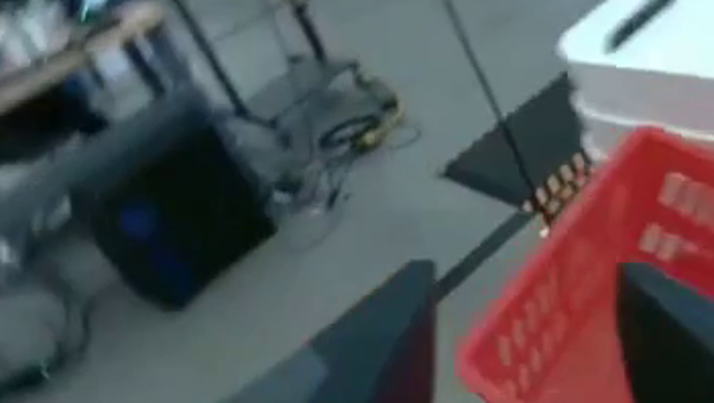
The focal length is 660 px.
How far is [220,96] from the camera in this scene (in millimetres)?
3610

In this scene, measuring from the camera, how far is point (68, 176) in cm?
246.2

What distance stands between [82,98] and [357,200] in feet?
3.766

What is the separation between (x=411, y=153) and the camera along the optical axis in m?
2.707

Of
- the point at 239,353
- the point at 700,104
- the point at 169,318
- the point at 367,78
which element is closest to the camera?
the point at 700,104

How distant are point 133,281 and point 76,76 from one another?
0.857 meters

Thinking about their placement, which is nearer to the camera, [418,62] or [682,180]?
[682,180]

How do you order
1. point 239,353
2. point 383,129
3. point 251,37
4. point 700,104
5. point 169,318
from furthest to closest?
point 251,37
point 383,129
point 169,318
point 239,353
point 700,104

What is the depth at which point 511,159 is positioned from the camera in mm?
2375

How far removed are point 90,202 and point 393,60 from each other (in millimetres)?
1832

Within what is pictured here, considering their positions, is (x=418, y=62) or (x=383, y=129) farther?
(x=418, y=62)

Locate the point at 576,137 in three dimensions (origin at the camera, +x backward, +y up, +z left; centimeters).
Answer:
(-230.3, 23.3, -79.9)

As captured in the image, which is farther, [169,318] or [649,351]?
[169,318]

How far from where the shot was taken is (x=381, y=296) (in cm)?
9.2

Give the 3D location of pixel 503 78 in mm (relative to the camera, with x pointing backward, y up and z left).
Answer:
(-2894, 556, -662)

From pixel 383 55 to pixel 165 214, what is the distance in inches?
66.37

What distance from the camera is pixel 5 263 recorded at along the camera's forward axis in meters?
2.860

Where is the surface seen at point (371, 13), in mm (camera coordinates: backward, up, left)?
(-4271, 1224, -101)

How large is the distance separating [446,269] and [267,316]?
62.7 cm

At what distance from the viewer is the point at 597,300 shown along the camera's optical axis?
0.226 meters

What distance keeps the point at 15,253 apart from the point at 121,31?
102.0 cm

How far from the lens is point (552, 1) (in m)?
3.344

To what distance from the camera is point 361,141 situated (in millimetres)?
2965
